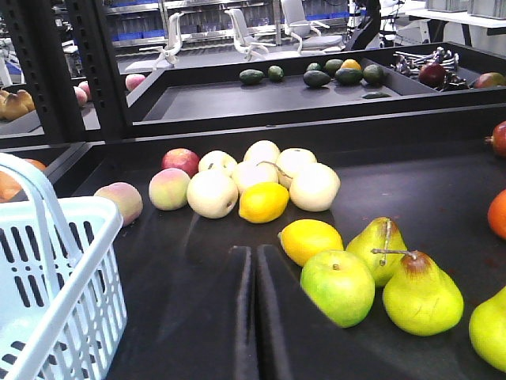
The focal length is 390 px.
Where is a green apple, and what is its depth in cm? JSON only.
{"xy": [336, 279], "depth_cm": 40.9}
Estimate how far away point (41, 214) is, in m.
0.299
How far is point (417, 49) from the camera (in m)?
1.591
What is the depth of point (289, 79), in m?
1.564
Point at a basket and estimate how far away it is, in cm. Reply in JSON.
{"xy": [64, 312], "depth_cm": 29.2}
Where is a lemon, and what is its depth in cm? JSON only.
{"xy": [304, 237], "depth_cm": 50.6}
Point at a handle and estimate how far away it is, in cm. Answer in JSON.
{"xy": [37, 188], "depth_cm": 30.1}
